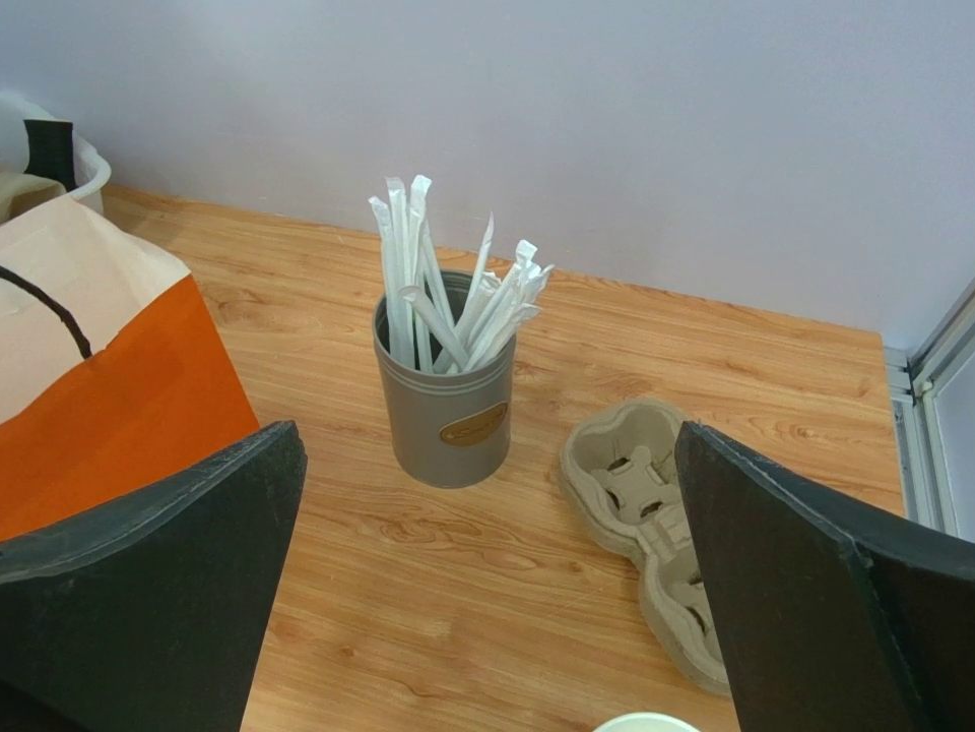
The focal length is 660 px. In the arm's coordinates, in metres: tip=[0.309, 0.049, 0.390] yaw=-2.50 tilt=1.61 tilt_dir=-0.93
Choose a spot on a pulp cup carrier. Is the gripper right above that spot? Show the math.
Pulp cup carrier: at (638, 503)
Going straight down, the gripper lands: below the picture
Error right in the picture ≈ 0.120 m
Error up in the picture ≈ 0.171 m
Picture right, in the arm's axes = (cos(yaw), sin(yaw)) = (cos(-2.50), sin(-2.50)) = (-0.801, -0.598)
Picture up, in the arm's axes = (-sin(yaw), cos(yaw)) = (0.598, -0.801)
Move = error right × picture right + error up × picture up = 0.120 × (-0.801, -0.598) + 0.171 × (0.598, -0.801) = (0.006, -0.209) m
Goal = tip + move = (0.309, 0.049) + (0.006, -0.209) = (0.315, -0.160) m
Distance to move = √(0.006² + (-0.209)²) = 0.209 m
Lined up (within 0.02 m)? 0.209 ≥ 0.02, so no
